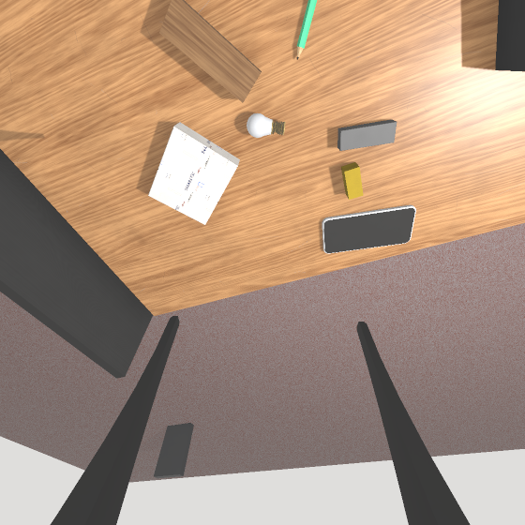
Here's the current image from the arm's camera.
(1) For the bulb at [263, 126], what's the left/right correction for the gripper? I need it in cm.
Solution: 1.0 cm left
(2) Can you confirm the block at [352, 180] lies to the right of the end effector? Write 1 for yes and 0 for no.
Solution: 1
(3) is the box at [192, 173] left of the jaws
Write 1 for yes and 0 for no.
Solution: 1
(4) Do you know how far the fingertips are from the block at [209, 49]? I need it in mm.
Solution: about 309 mm
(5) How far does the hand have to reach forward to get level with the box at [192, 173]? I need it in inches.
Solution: about 11.3 in
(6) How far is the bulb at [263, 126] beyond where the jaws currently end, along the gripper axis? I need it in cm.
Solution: about 29.4 cm
